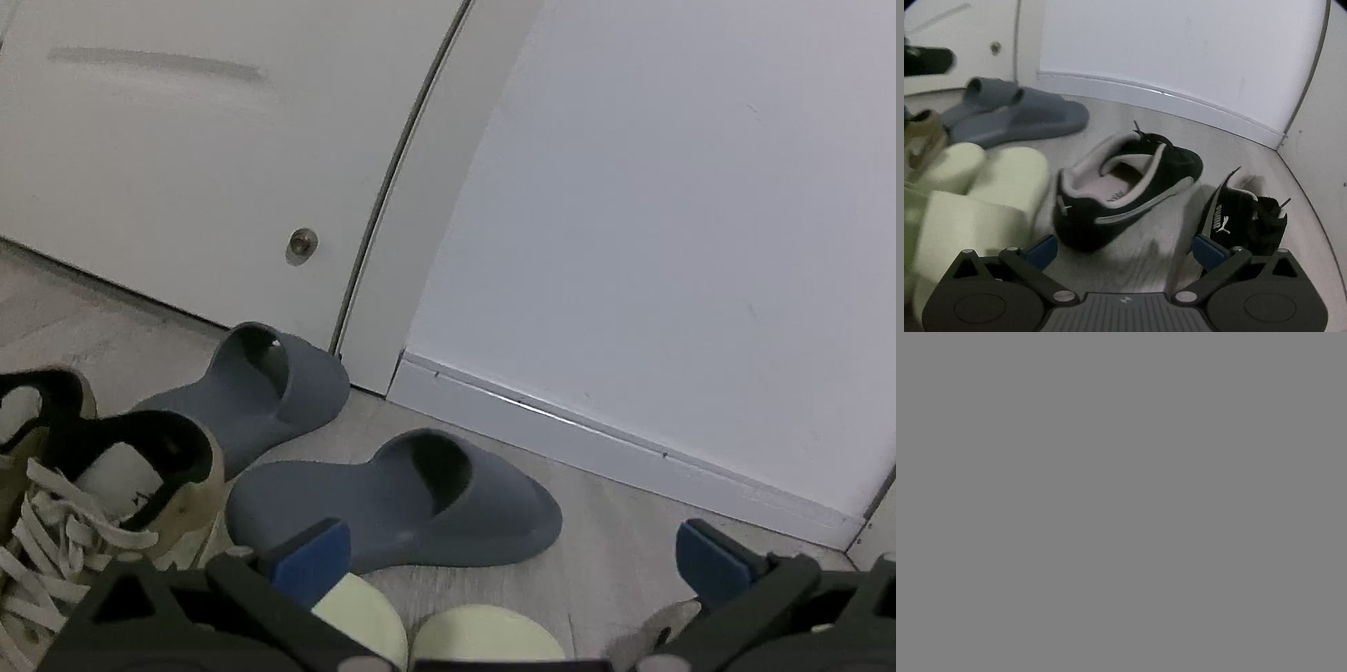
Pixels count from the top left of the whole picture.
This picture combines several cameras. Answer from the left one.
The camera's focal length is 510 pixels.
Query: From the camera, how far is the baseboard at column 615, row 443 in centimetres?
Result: 57.6 cm
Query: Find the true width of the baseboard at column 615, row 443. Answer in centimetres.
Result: 5.5 cm
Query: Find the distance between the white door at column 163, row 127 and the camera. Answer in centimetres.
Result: 42.1 cm
